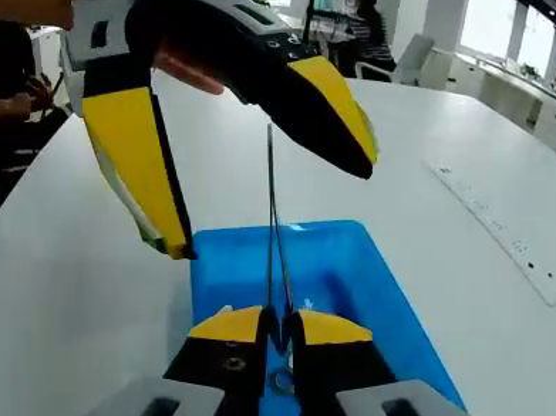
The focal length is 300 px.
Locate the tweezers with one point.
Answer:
(273, 215)

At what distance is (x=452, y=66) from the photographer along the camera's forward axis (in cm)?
281.4

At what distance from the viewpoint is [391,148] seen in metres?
0.44

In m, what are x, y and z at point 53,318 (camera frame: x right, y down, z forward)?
(-0.167, 0.089, 0.168)

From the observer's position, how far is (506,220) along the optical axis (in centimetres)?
31.9

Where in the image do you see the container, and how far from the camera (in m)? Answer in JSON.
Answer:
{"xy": [332, 263], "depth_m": 0.231}

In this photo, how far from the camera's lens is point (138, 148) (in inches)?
2.97

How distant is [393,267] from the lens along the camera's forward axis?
0.830 feet

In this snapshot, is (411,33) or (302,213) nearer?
(302,213)

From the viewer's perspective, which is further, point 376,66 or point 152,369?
point 376,66

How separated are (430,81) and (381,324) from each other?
3.88 meters

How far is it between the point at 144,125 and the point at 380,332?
18.2 centimetres

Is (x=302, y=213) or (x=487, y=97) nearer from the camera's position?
(x=302, y=213)

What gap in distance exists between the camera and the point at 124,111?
76 millimetres

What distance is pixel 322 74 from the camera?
0.10m

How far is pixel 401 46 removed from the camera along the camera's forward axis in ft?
12.03

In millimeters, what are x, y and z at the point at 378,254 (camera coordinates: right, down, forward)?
(66, 32, 190)

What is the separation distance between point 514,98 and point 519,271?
320.0 centimetres

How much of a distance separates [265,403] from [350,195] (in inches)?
9.43
